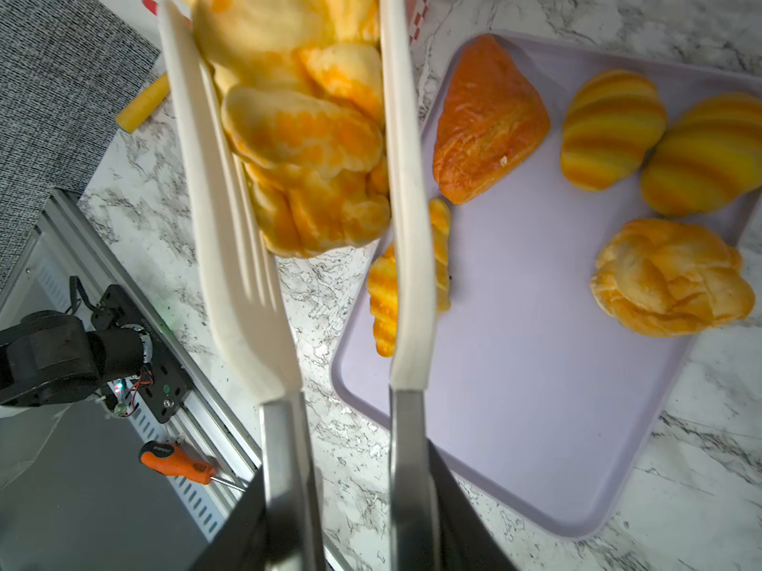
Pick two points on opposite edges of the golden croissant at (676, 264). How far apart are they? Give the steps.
Real size ≈ 7.8 cm
Edges: (665, 337), (683, 224)
Apparent size = √((683 − 665)² + (337 − 224)²) = 114 px
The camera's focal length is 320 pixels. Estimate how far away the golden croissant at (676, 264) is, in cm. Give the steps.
Depth = focal length × real size / apparent size = 320 × 7.8 / 114 = 21.9 cm
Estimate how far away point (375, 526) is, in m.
0.335
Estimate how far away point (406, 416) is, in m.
0.064
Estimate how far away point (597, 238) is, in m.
0.281
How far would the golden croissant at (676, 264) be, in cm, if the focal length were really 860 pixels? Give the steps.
Depth = focal length × real size / apparent size = 860 × 7.8 / 114 = 58.8 cm
